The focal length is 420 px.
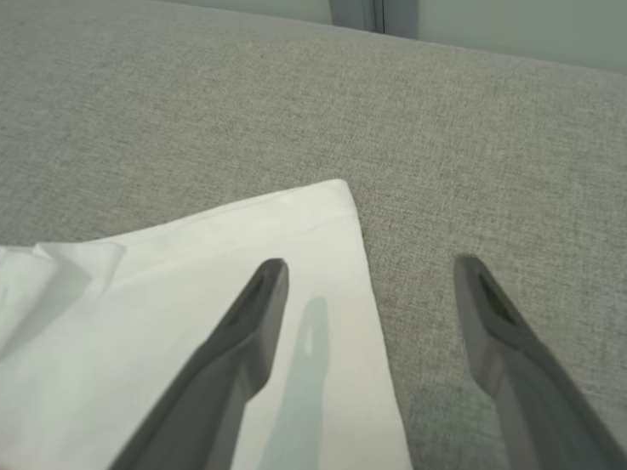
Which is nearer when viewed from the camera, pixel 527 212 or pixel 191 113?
pixel 527 212

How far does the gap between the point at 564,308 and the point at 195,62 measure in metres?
0.18

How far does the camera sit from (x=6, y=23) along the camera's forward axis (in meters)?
0.22

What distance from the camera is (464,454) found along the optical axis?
10.8cm

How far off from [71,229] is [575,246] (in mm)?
172

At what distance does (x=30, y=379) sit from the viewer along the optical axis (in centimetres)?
12.9

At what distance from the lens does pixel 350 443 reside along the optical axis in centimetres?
11.2

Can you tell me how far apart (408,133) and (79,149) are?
12.8 centimetres

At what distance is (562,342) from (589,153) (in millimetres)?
76

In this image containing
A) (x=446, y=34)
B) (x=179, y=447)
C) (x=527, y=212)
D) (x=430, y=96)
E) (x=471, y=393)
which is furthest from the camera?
(x=446, y=34)

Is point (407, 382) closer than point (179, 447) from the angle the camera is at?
No

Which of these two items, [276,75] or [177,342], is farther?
[276,75]

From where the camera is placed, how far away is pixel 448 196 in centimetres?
14.5

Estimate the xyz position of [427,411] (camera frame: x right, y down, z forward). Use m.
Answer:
(0.032, 0.049, 0.114)

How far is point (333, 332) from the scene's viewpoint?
0.12 meters

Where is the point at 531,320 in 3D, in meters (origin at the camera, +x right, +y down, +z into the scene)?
(0.066, 0.026, 0.121)

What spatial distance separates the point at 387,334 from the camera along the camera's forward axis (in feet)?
0.41

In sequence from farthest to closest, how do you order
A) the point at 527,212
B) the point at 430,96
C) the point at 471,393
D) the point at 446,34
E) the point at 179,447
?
the point at 446,34, the point at 430,96, the point at 527,212, the point at 471,393, the point at 179,447

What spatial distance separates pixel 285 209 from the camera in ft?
0.47

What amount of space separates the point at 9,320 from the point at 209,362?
0.286 feet

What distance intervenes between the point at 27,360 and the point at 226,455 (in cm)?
9.2

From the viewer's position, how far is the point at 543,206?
0.457 ft

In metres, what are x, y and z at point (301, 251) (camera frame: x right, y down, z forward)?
(-0.003, 0.005, 0.135)
